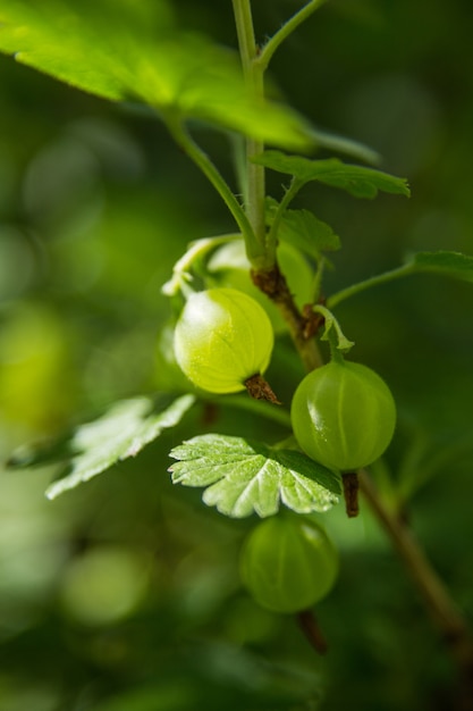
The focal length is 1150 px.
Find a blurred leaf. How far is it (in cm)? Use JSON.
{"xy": [107, 438], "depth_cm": 17.5}
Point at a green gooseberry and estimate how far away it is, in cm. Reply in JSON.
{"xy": [343, 416], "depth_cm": 14.6}
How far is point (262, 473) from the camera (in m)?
0.149
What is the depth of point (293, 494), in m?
0.146
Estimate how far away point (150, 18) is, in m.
0.129
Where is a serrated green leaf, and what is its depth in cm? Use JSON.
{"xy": [253, 477], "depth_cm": 14.9}
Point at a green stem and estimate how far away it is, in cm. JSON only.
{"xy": [212, 176], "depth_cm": 14.9}
